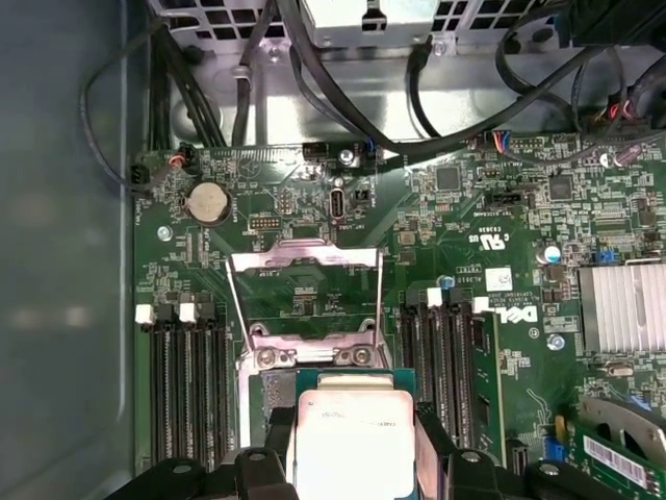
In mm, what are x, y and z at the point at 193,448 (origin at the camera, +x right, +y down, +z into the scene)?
(-67, 94, 200)

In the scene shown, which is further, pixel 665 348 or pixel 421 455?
pixel 665 348

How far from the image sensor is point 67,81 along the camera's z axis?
6.54 inches

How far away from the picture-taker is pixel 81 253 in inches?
6.76

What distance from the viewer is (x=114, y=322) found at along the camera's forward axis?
19.5 cm

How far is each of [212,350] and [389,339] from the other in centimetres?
8.7

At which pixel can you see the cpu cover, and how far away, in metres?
(304,284), 0.208 metres

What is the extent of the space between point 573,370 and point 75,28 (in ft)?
0.911

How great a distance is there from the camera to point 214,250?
210 millimetres

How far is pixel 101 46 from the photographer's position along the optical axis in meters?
0.193

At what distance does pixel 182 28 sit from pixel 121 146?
0.070 m

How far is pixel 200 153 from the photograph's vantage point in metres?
0.215

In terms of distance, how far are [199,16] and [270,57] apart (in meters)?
0.042

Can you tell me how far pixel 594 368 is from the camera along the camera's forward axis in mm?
204

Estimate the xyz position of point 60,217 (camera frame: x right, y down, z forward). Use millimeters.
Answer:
(-105, -14, 159)

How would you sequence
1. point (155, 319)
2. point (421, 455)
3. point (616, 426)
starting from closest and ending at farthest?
point (421, 455) → point (616, 426) → point (155, 319)

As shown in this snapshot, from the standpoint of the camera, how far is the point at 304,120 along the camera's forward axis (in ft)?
0.756

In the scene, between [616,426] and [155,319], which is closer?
[616,426]
